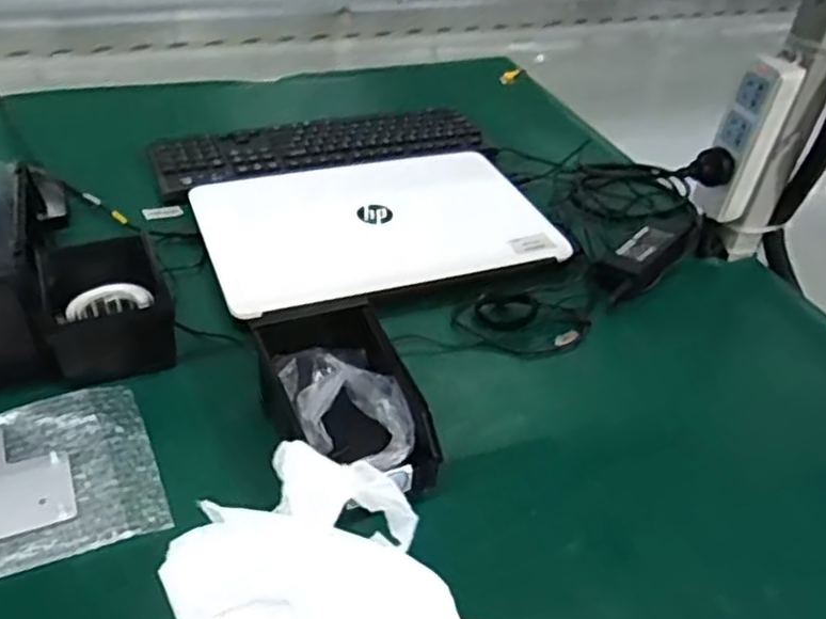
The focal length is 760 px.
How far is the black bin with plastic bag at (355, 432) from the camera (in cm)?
62.3
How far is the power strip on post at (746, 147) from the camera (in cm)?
77.1
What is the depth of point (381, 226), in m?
0.84
